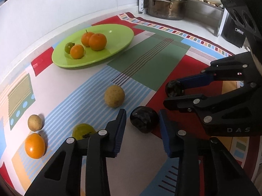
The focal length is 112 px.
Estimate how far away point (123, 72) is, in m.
0.19
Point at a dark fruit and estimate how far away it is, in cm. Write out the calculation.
Pixel: (144, 121)
Endpoints: (133, 109), (155, 127)
Size in the image = √((155 − 133)² + (127 − 109)²) = 28 px
Physical size ≈ 2.9 cm
Distance = focal length × physical size ÷ size in the image = 112 × 2.9 ÷ 28 = 11.6 cm
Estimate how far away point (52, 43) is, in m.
0.24
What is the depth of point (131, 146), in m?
0.11
